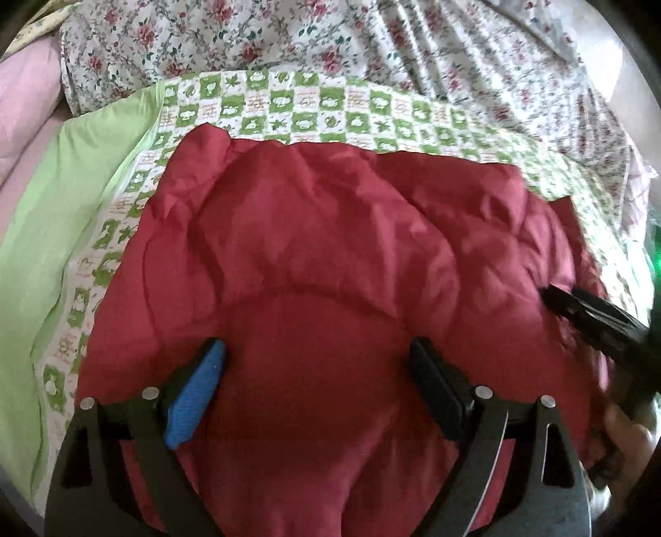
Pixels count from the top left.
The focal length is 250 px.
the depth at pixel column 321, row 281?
119 mm
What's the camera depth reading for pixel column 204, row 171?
151 mm
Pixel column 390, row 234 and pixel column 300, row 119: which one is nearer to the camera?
pixel column 390, row 234
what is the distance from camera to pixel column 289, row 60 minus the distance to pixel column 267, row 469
227 mm
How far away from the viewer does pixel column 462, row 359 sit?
101 mm
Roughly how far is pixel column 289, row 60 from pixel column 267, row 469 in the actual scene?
469 mm
